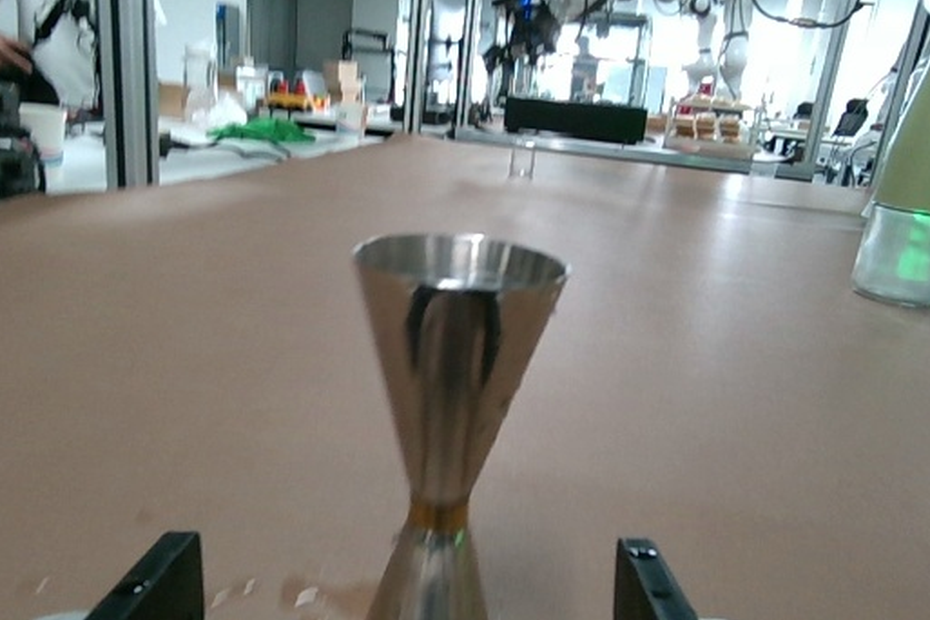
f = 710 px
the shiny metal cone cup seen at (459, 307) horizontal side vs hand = Right
